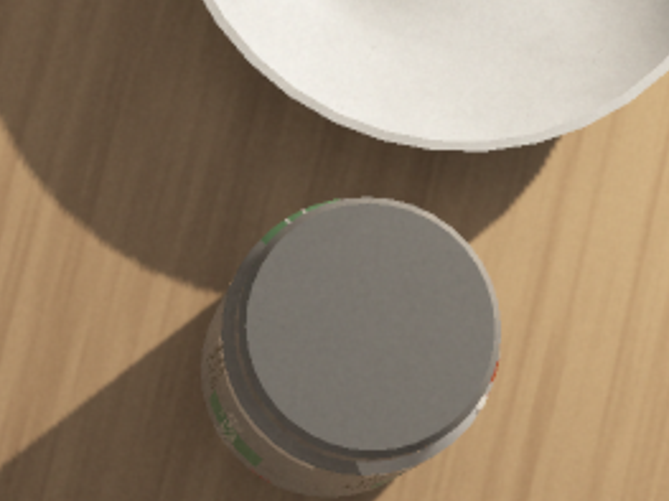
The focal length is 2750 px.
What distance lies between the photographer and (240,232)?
855 mm

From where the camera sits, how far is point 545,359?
0.860 metres

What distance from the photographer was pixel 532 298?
862 millimetres

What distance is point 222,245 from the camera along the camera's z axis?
0.854 m

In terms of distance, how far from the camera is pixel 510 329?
0.860m

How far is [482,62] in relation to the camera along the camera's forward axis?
34.03 inches

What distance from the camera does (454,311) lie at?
745 millimetres

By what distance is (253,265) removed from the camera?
0.743 metres
